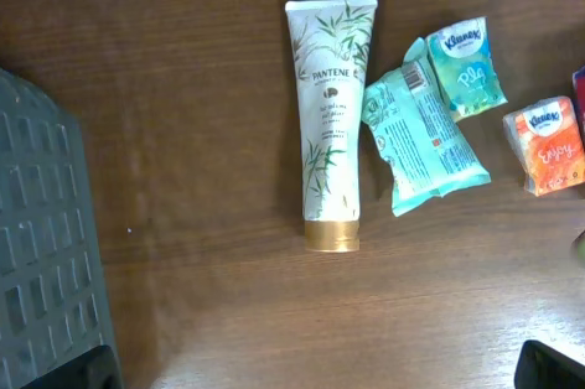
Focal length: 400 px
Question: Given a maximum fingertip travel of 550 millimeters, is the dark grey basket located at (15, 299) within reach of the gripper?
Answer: yes

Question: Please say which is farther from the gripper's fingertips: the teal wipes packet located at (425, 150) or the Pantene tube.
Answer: the Pantene tube

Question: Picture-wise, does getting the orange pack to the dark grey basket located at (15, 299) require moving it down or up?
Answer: down

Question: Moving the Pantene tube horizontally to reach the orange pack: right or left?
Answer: right

